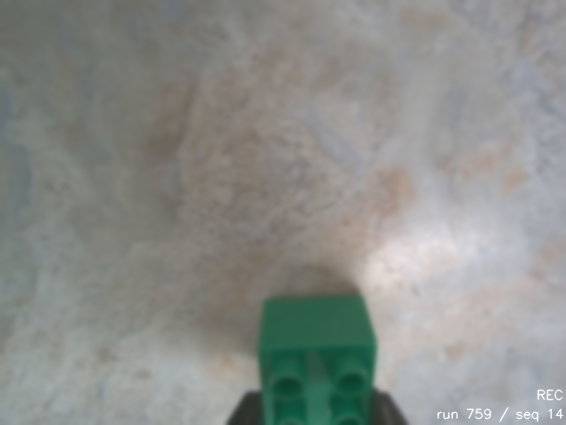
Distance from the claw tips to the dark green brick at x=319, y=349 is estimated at 0.03 meters.
